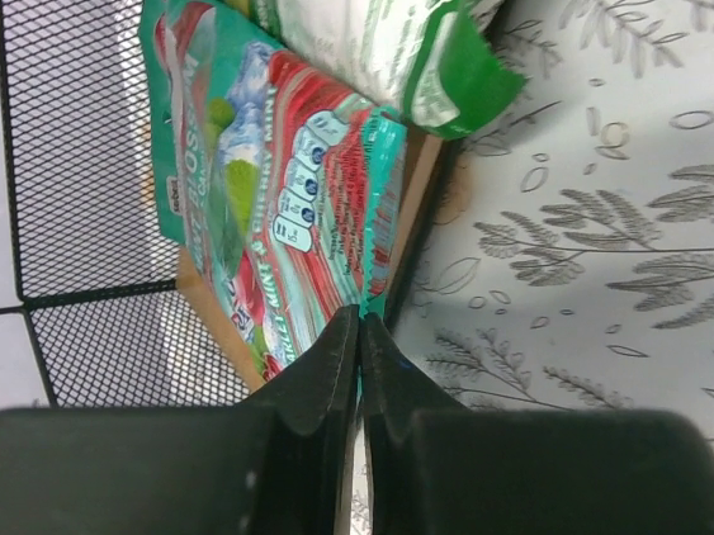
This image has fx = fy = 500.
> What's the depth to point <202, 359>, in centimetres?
Close to 33 cm.
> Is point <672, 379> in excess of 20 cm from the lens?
No.
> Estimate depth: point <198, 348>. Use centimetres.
I'd say 33 cm.
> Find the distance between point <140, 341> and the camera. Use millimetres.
Roughly 366 mm from the viewpoint.
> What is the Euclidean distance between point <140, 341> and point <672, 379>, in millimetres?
Around 343 mm.
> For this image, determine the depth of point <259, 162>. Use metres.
That's 0.16 m.
